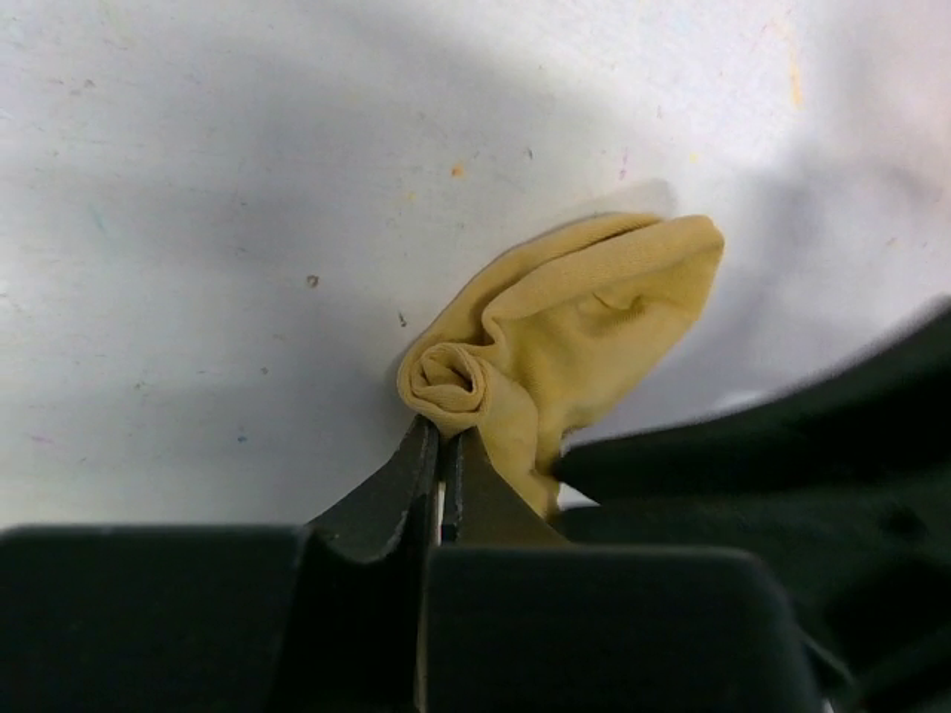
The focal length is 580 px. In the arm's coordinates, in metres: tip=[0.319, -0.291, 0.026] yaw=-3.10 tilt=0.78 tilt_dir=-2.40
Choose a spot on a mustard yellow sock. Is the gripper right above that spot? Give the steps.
Mustard yellow sock: pixel (553, 333)
Where the gripper would land: (419, 406)
Offset right in the image ≈ 0.034 m
Offset up in the image ≈ 0.019 m
Image right, in the arm's axes = (cos(yaw), sin(yaw)) = (cos(-3.10), sin(-3.10)) = (-0.999, -0.042)
Image up, in the arm's axes = (-sin(yaw), cos(yaw)) = (0.042, -0.999)
Move = offset right * image right + offset up * image up = 0.034 * (-0.999, -0.042) + 0.019 * (0.042, -0.999) = (-0.033, -0.020) m
New position = tip + move = (0.319, -0.291) + (-0.033, -0.020) = (0.286, -0.311) m
Distance to move = sqrt((-0.033)^2 + (-0.020)^2) = 0.039 m
Lined up (within 0.02 m)? 0.039 >= 0.02, so no
